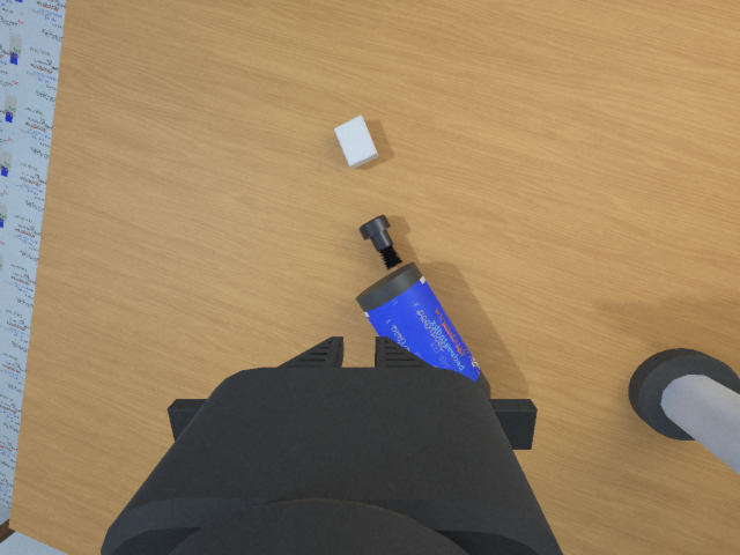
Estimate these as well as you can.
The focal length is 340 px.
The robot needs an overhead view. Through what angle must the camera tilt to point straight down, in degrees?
13 degrees
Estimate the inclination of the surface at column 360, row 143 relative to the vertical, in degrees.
90 degrees
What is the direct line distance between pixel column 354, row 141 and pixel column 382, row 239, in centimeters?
9.9 centimeters
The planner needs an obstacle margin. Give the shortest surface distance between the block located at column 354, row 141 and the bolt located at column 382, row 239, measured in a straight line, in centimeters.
5.6 centimeters
